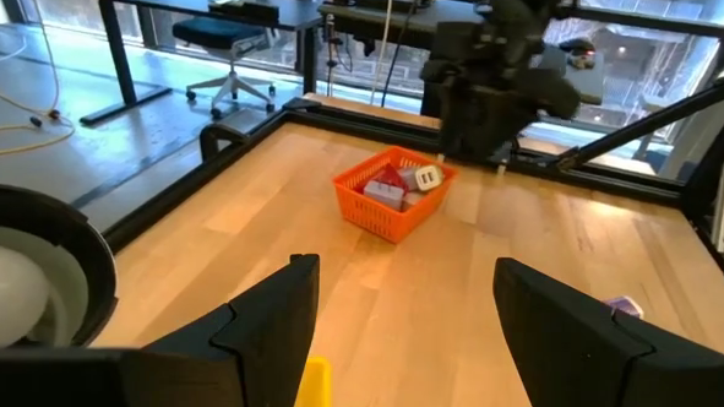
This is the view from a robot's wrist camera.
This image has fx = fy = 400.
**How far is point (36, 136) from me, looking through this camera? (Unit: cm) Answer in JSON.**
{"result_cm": 234.3}

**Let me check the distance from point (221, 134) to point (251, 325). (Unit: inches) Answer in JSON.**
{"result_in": 25.1}

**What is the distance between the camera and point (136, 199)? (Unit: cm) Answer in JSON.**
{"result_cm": 195.6}

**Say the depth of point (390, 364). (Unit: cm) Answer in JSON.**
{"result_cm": 36.2}

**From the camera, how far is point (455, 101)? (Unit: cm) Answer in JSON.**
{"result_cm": 43.1}

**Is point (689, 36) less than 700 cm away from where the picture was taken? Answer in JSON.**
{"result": true}

